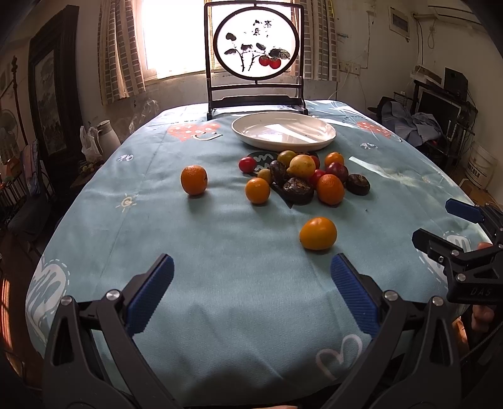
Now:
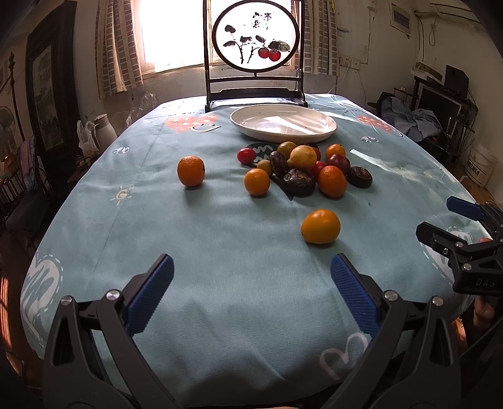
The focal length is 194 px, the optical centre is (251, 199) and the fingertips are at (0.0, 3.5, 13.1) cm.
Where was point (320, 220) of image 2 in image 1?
[317, 228]
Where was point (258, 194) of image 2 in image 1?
[259, 202]
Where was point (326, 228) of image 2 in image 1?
[323, 235]
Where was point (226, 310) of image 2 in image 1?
[228, 313]
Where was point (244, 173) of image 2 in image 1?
[245, 181]
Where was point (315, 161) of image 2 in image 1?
[314, 170]
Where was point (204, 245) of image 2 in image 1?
[206, 251]
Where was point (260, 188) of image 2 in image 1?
[260, 196]
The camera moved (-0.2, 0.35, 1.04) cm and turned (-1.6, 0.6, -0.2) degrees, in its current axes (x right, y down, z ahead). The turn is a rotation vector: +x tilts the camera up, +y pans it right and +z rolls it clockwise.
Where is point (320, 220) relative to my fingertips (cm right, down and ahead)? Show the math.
Match in image 1: (317, 228)
Lens distortion: small
With the camera's turn undone = (317, 228) rotated by (1.6, -0.6, 0.2) degrees = (314, 223)
Disparity in x = 314 - 320 = -6 px, too small to triangulate
Depth by eye ≈ 18.4 cm
Right of the camera ≈ 6.9 cm
Down from the camera ≈ 2.1 cm
From the fingertips = (right, down, depth) - fingertips = (6.9, 2.1, 18.4) - (0.0, 3.5, 13.1) = (6.9, -1.4, 5.3) cm
Between the fingers? no
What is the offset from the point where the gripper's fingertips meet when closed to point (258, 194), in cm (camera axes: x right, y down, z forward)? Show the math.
Match in image 1: (259, 202)
Lens distortion: small
With the camera's turn undone = (259, 202) rotated by (1.6, -0.6, 0.2) degrees = (257, 197)
Disparity in y = 197 - 194 = 3 px, too small to triangulate
Depth by eye ≈ 25.2 cm
Right of the camera = (x - centre x) * depth / focal length = (258 - 251) * 25.2 / 194 = 0.9 cm
Down from the camera = (y - centre y) * depth / focal length = (194 - 199) * 25.2 / 194 = -0.6 cm
From the fingertips = (right, down, depth) - fingertips = (0.9, -0.6, 25.2) - (0.0, 3.5, 13.1) = (0.9, -4.1, 12.1) cm
Between the fingers? no
